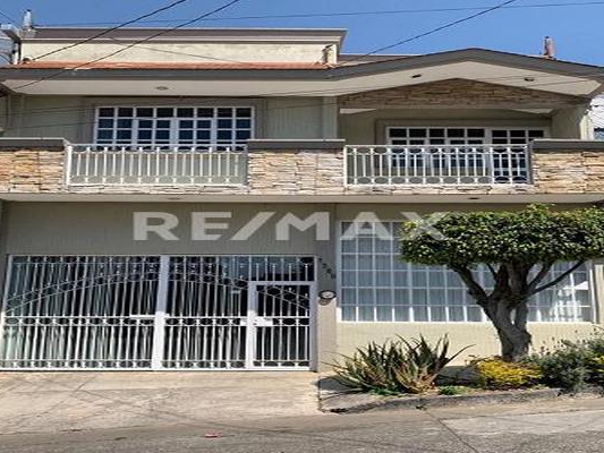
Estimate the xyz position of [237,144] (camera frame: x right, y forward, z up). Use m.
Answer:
(-1.40, 12.91, 1.79)

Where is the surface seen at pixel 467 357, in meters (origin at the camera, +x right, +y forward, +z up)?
(3.27, 11.76, -2.59)

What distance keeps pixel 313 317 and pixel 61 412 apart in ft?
16.8

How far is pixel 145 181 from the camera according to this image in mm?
11813

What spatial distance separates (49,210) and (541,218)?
31.3ft

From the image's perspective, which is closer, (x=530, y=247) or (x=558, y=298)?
(x=530, y=247)

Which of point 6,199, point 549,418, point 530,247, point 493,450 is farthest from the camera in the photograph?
point 6,199

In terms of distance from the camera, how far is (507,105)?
506 inches

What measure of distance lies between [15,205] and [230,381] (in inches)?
232

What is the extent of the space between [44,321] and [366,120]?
8.21m

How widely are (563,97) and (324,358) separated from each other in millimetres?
7539

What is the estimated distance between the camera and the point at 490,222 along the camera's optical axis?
8.76 m

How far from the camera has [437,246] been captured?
886cm

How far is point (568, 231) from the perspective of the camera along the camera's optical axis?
8557 mm

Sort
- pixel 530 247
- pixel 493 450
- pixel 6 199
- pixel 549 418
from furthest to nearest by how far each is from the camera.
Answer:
pixel 6 199, pixel 530 247, pixel 549 418, pixel 493 450

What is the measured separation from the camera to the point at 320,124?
506 inches

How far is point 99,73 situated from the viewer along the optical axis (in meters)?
12.1

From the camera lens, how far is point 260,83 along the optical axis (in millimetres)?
12371

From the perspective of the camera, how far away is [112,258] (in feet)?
40.6

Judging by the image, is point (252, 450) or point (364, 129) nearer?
point (252, 450)

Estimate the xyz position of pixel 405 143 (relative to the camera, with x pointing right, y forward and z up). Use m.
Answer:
(2.36, 13.64, 1.91)

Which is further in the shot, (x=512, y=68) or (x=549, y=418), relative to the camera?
(x=512, y=68)

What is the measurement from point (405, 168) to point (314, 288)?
10.3ft
